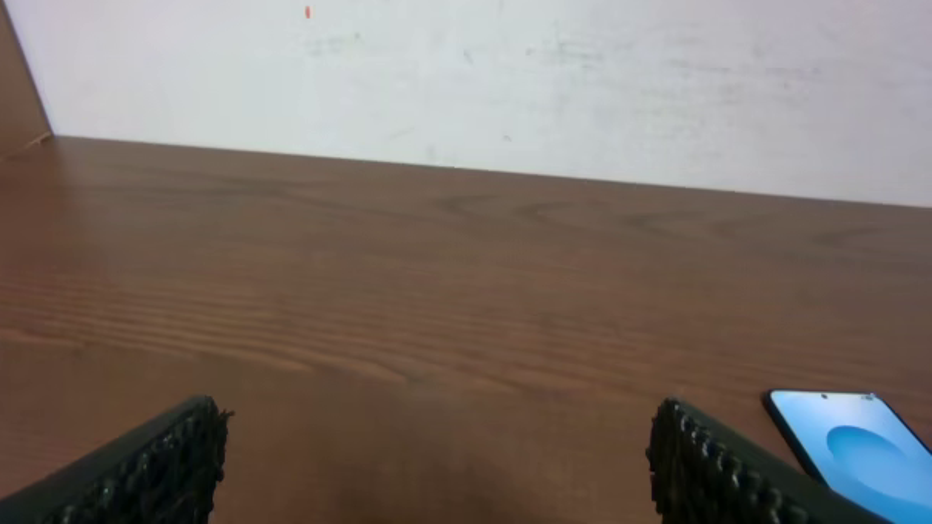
[request] the phone at [858, 447] less than 100 mm from the end effector fingertips
[reply] No.
